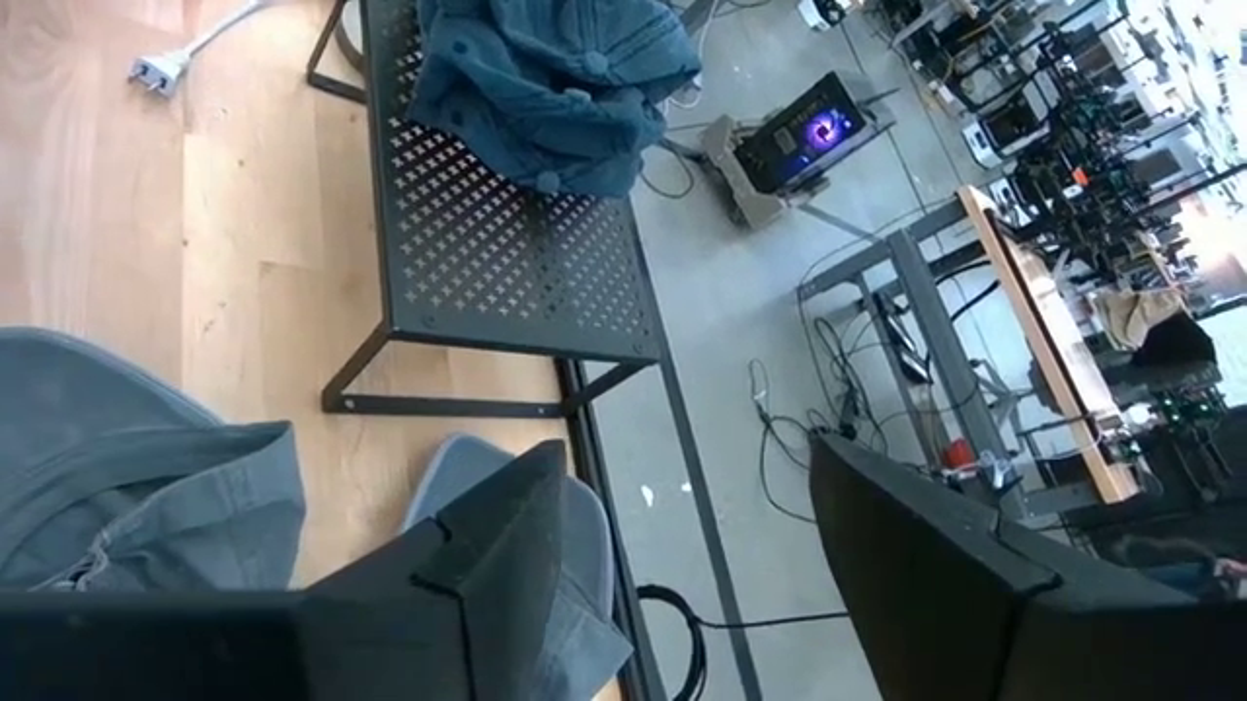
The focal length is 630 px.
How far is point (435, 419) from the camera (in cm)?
49.8
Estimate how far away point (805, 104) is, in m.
2.45
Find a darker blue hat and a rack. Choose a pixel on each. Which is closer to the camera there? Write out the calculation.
Darker blue hat: pixel (548, 80), depth ≈ 39.5 cm
Rack: pixel (509, 256), depth ≈ 43.6 cm
Depths: 39.5 < 43.6
Answer: darker blue hat
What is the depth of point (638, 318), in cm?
50.1
